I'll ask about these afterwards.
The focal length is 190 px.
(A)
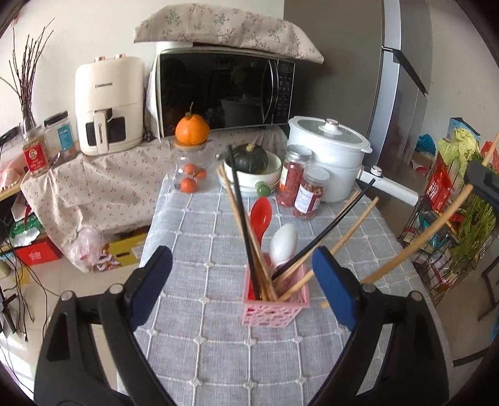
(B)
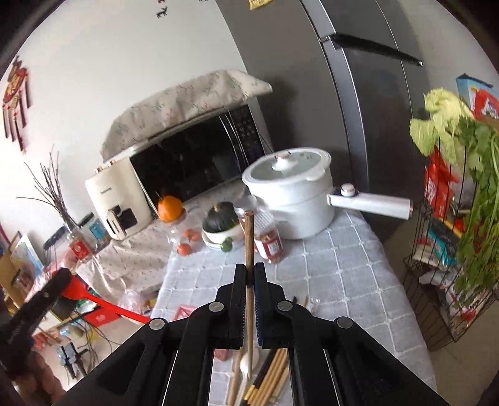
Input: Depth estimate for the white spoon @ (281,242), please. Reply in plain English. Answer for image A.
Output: The white spoon @ (281,242) lies at roughly 23.1 centimeters from the camera.
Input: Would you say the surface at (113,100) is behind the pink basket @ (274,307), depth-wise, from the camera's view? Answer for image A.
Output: yes
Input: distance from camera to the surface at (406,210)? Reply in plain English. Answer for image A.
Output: Looking through the camera, the surface at (406,210) is about 90.6 centimeters away.
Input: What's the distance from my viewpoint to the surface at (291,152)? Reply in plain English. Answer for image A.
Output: The depth of the surface at (291,152) is 39.4 centimeters.
